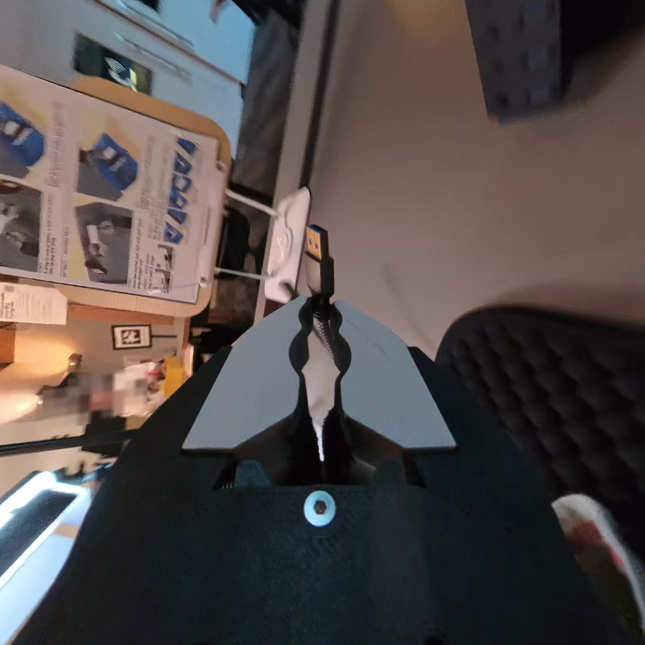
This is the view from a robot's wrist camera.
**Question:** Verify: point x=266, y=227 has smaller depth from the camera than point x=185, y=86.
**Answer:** yes

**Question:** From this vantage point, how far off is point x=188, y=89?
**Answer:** about 3.84 m

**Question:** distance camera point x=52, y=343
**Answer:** about 4.95 m

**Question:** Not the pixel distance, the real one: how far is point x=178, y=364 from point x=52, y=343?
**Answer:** about 5.00 m

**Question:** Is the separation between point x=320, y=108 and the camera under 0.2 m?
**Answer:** no

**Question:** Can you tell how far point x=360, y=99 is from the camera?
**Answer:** about 0.41 m

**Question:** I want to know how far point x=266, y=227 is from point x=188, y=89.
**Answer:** about 2.89 m

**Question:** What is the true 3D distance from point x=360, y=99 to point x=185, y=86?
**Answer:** about 4.96 m

